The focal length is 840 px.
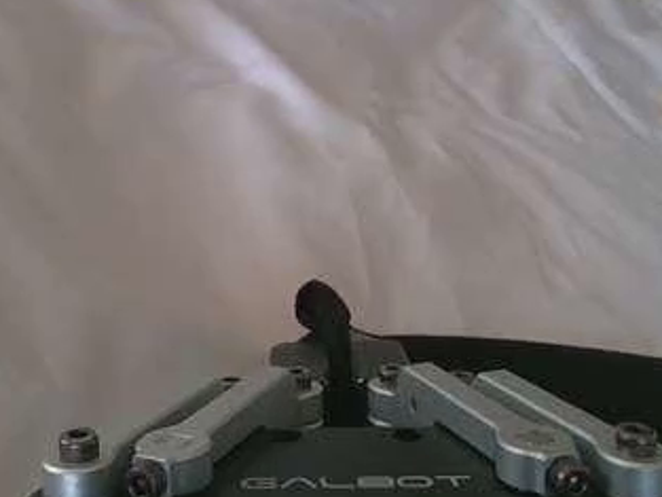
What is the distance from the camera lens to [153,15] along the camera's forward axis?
0.38 m

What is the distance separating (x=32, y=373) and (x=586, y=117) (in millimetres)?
375

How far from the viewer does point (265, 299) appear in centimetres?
23.8

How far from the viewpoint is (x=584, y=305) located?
0.28 metres

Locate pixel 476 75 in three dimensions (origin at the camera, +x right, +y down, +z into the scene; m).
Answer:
(0.085, -0.101, 0.486)

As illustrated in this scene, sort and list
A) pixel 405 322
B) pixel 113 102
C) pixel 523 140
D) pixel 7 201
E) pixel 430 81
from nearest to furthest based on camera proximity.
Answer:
pixel 7 201 → pixel 405 322 → pixel 113 102 → pixel 523 140 → pixel 430 81

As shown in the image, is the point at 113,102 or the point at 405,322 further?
the point at 113,102

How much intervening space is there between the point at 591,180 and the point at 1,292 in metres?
0.27

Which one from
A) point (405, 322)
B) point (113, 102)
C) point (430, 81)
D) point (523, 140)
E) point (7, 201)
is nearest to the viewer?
point (7, 201)

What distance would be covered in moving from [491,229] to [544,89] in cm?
22.0

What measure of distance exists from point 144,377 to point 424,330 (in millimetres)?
90

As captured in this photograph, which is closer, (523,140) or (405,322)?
(405,322)

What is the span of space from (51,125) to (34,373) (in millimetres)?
109

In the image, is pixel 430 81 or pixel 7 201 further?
pixel 430 81

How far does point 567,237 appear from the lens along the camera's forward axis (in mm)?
317

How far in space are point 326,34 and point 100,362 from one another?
0.966 feet

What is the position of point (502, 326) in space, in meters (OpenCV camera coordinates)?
(0.052, 0.023, 0.263)

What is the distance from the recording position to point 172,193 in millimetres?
263

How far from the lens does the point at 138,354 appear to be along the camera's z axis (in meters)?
0.20

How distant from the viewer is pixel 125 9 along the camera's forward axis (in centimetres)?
36.6

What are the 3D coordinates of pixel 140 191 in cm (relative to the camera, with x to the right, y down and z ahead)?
(-5.9, -1.8, 25.5)

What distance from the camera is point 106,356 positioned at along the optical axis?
19.0 cm

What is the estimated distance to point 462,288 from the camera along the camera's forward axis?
10.58 inches
